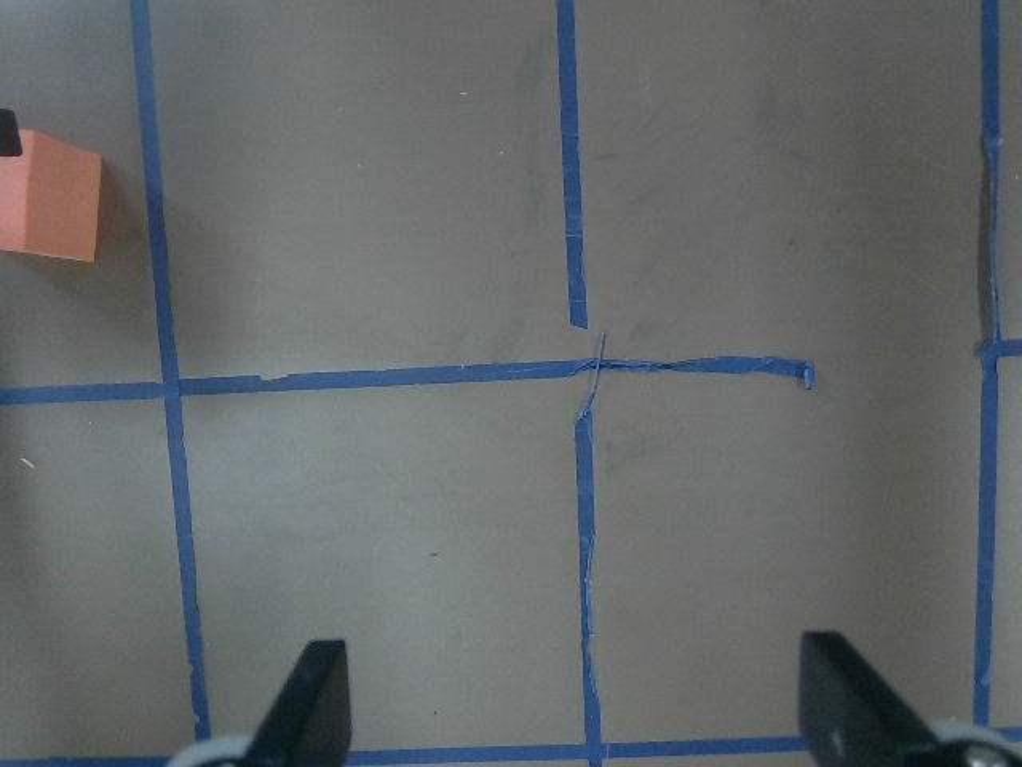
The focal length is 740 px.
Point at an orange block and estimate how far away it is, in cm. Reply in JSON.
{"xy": [48, 184], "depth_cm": 38.9}
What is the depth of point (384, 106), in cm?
42.3
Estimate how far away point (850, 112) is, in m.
0.42
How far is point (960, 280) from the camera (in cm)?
42.6
